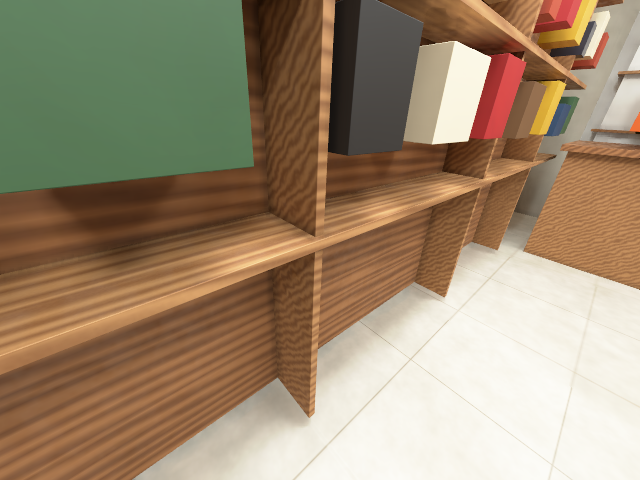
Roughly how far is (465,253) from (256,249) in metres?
2.413

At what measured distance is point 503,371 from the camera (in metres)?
1.314

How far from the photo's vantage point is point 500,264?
2.285 meters

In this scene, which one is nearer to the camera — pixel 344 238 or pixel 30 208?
pixel 30 208

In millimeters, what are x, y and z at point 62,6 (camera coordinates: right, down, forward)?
(-243, -220, 241)

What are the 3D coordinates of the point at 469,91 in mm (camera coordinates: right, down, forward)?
(485, -482, 827)

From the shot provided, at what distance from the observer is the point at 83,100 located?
0.890 ft

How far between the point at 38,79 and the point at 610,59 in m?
4.412

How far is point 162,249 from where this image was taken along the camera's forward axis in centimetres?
57.7

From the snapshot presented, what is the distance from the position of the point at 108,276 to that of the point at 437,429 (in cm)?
127.8

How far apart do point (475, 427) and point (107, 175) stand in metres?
1.468

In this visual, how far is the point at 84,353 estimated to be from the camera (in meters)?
0.612

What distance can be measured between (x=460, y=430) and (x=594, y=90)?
3821 mm

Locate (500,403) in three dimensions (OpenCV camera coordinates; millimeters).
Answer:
(825, 747, 1165)

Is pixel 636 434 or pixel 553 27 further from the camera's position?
pixel 553 27

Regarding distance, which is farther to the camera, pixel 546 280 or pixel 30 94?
pixel 546 280

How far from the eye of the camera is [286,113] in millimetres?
616

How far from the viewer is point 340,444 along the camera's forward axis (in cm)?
99.6

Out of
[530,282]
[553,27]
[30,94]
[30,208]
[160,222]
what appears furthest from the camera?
[530,282]

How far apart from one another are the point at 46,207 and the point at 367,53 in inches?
27.02

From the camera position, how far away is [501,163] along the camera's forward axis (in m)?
1.916

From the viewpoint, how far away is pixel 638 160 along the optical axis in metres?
1.851

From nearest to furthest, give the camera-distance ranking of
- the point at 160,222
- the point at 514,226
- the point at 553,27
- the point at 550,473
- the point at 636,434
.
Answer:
1. the point at 160,222
2. the point at 550,473
3. the point at 636,434
4. the point at 553,27
5. the point at 514,226
